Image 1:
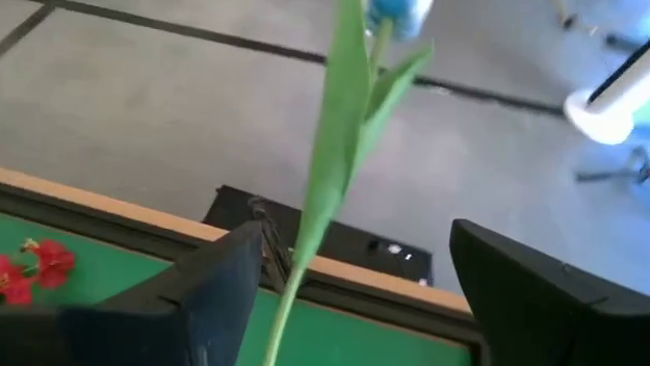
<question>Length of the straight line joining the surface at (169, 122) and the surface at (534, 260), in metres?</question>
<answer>Around 1.490 m, point to point.</answer>
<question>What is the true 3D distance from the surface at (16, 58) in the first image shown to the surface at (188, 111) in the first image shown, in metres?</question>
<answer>Around 0.858 m, point to point.</answer>
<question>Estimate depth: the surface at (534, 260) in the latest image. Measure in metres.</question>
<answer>It's about 0.075 m away.</answer>
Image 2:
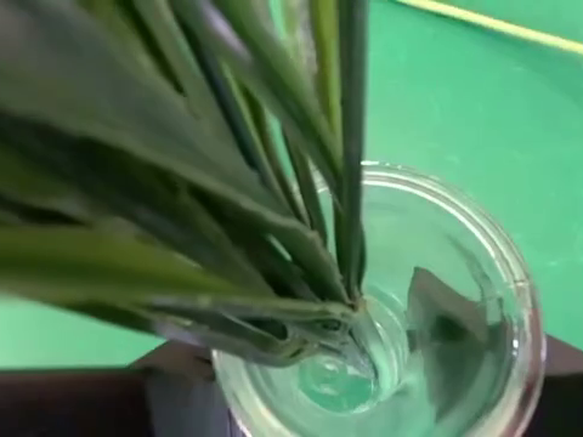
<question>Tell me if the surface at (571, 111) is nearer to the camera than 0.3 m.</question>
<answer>Yes</answer>
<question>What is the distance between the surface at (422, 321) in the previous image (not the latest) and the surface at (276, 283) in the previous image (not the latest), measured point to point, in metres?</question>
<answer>approx 0.117 m</answer>
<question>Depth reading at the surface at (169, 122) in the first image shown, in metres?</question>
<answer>Approximately 1.369 m.</answer>
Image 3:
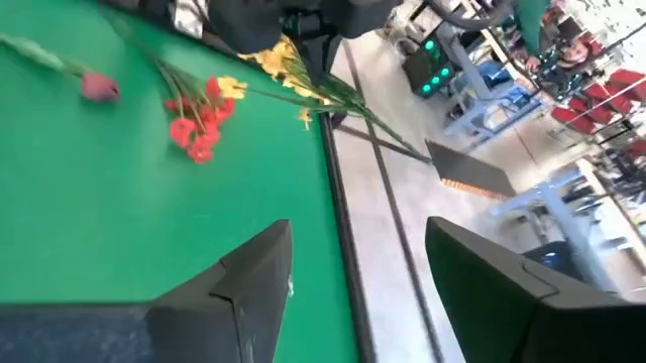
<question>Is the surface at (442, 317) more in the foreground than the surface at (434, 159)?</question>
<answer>Yes</answer>
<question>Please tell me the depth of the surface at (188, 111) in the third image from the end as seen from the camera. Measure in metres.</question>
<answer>It's roughly 1.406 m from the lens.</answer>
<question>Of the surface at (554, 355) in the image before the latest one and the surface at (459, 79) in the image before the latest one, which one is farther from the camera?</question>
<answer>The surface at (459, 79) in the image before the latest one is deeper.</answer>
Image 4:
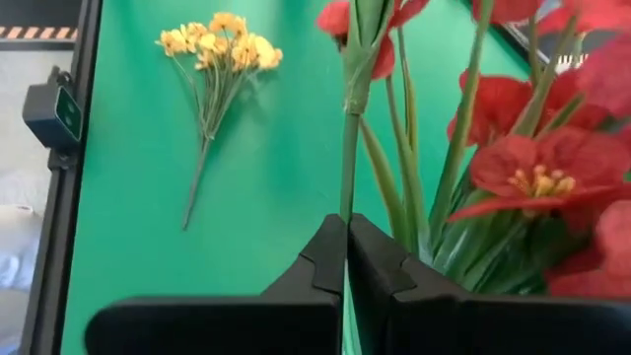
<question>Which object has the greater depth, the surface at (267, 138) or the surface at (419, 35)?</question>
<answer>The surface at (419, 35) is the more distant one.</answer>
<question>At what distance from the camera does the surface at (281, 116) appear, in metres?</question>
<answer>Somewhere near 0.414 m.</answer>
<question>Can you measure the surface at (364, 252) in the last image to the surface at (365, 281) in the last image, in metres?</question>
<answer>Roughly 0.007 m in a straight line.</answer>
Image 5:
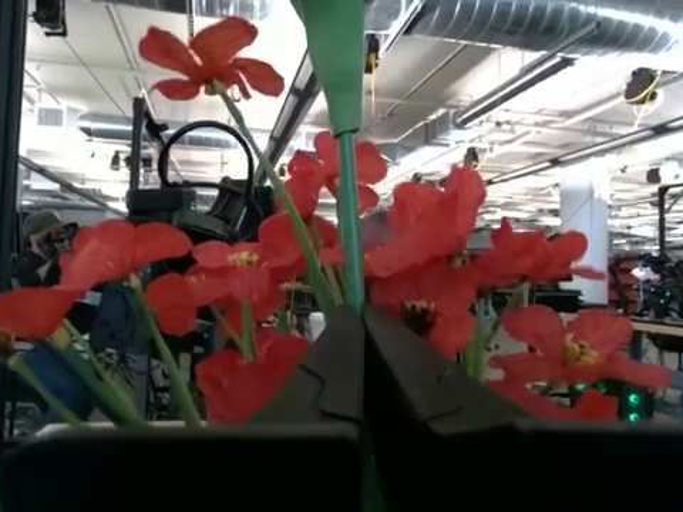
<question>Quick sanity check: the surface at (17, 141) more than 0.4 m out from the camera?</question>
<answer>Yes</answer>
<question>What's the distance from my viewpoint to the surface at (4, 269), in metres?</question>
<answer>0.609 m.</answer>
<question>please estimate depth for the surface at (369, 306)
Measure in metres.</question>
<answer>Close to 0.105 m.</answer>
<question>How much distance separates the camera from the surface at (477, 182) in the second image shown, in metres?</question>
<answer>About 0.207 m.</answer>
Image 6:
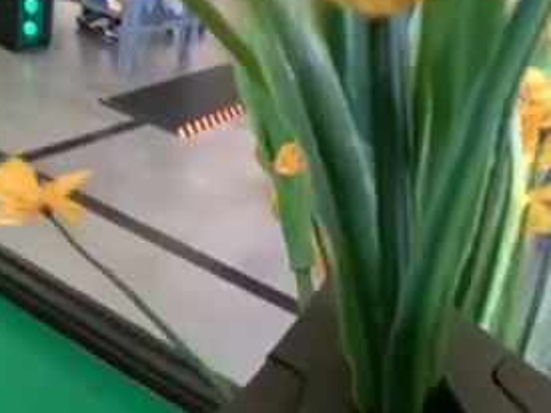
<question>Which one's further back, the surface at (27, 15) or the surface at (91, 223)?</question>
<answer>That's the surface at (27, 15).</answer>
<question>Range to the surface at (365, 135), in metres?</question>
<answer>0.072 m, roughly.</answer>
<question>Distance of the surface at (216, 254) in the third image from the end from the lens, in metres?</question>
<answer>Maybe 0.298 m.</answer>
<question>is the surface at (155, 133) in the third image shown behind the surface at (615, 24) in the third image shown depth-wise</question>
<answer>No</answer>
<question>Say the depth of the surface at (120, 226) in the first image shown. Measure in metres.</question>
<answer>Roughly 0.270 m.</answer>
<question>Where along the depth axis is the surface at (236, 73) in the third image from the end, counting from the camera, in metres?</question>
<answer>I'd estimate 0.412 m.</answer>
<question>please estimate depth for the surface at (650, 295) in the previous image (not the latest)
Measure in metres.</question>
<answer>About 3.570 m.</answer>
